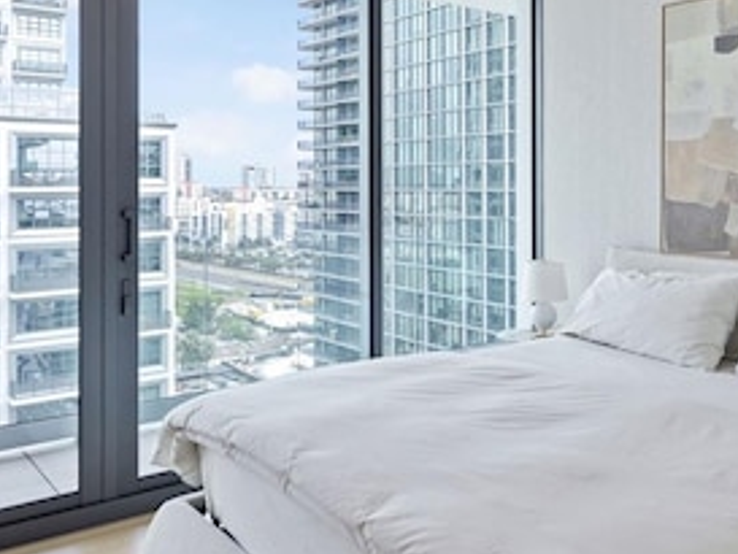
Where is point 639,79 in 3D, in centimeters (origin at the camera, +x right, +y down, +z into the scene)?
(126, -92, 345)

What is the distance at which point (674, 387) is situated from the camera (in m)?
2.39

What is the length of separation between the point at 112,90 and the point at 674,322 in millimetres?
2203

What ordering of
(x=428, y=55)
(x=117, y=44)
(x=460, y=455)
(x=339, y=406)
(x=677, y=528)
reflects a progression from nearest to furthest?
(x=677, y=528)
(x=460, y=455)
(x=339, y=406)
(x=117, y=44)
(x=428, y=55)

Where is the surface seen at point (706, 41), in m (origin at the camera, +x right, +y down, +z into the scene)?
(1.42, -0.99, 3.06)

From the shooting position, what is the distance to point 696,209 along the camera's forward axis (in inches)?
126

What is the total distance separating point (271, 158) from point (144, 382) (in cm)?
101

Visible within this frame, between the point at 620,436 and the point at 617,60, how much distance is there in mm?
2371

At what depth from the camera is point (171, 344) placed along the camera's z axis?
3.32 m

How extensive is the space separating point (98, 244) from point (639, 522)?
2276 millimetres

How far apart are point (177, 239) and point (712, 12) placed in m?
2.36

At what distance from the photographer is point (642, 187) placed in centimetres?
349

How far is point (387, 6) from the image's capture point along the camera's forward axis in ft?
11.8

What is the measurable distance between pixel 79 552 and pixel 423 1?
2673 millimetres

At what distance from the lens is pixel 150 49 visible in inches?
122

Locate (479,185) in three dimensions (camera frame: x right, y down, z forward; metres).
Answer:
(0.59, -0.49, 4.08)

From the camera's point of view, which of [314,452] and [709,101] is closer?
[314,452]

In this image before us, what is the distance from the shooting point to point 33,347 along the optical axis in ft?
10.1

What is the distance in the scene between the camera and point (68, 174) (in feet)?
9.93

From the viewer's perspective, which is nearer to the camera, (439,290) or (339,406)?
(339,406)

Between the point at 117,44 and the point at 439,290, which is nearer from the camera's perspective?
the point at 117,44

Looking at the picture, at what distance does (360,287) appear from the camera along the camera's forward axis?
3692mm

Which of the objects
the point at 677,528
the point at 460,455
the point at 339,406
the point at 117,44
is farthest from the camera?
the point at 117,44
